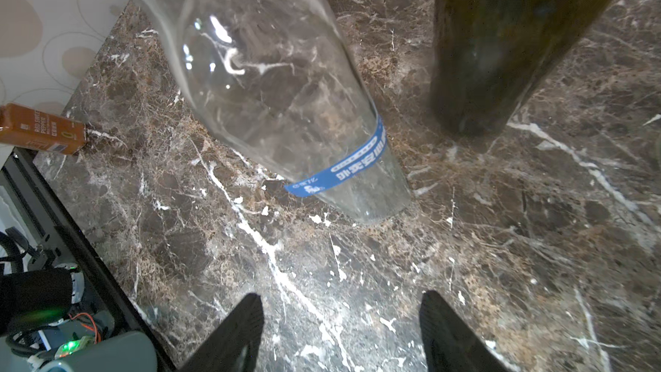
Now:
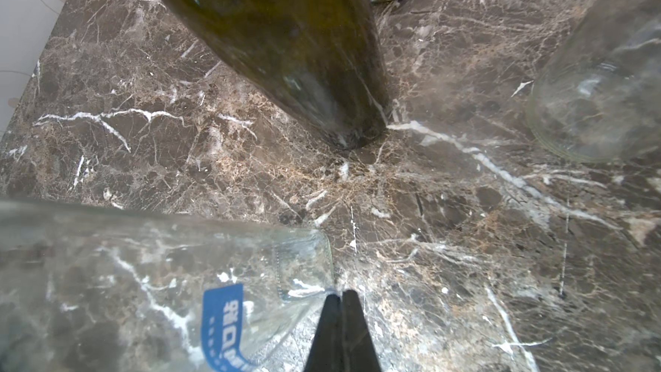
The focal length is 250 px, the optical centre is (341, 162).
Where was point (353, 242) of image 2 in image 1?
[450, 219]
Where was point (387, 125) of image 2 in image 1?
[508, 122]
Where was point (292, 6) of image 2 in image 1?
[582, 5]
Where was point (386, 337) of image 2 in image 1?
[468, 306]
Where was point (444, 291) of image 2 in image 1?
[533, 281]
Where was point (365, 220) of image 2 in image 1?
[466, 202]
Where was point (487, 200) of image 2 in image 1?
[594, 214]
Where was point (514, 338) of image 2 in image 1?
[593, 337]
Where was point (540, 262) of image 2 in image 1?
[635, 280]
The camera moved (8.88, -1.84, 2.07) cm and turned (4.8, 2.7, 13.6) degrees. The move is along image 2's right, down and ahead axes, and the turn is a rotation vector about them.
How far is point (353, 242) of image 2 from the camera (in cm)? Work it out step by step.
Match in image 1: (450, 219)
Lens distortion: small
With the camera's turn undone = (450, 219) rotated by (-4.8, -2.7, -13.6) degrees = (451, 214)
Parallax in x = 451 - 353 = 98 px
Pixels from centre = 451 - 341 = 110 px
Depth = (focal length * move right - pixels from centre * move ahead) / parallax = (250 * 8.88 - 110 * 2.07) / 98 = (2220 - 227.7) / 98 = 1992.3 / 98 = 20.3 cm
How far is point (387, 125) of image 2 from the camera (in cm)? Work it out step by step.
Match in image 1: (508, 122)
Lens distortion: small
With the camera's turn undone = (508, 122) rotated by (-4.8, -2.7, -13.6) degrees = (478, 109)
Parallax in x = 478 - 387 = 91 px
Pixels from centre = 478 - 341 = 137 px
Depth = (focal length * move right - pixels from centre * move ahead) / parallax = (250 * 8.88 - 137 * 2.07) / 91 = (2220 - 283.59) / 91 = 1936.41 / 91 = 21.3 cm
